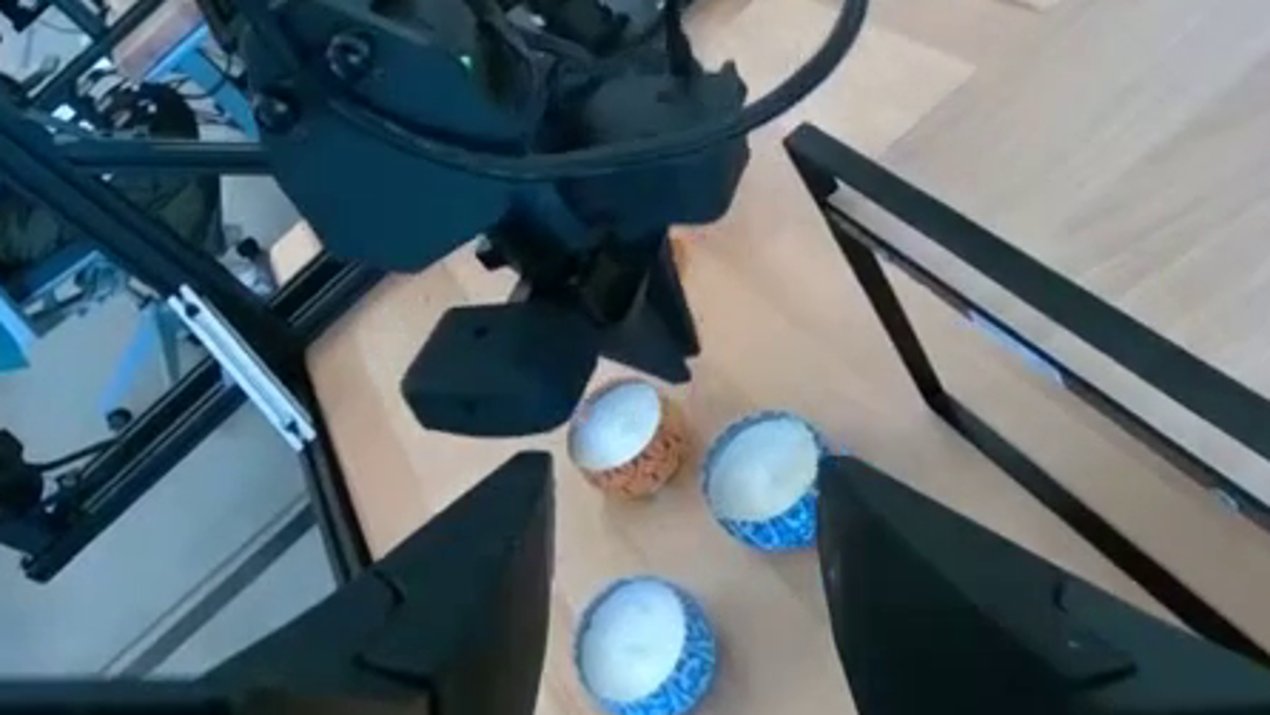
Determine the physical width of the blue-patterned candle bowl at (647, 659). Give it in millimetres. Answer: 66 millimetres, roughly.
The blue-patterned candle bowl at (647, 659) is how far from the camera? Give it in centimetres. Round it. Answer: Somewhere near 40 centimetres.
